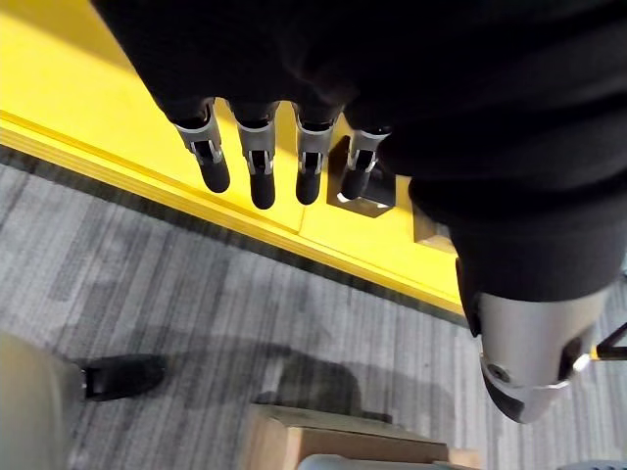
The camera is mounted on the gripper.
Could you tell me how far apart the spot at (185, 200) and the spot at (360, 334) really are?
Roughly 47.2 centimeters in a straight line.
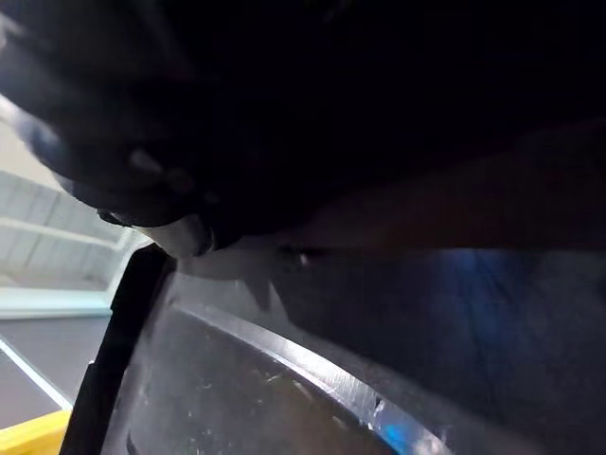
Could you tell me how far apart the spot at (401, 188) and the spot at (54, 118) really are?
Roughly 6.2 centimeters in a straight line.
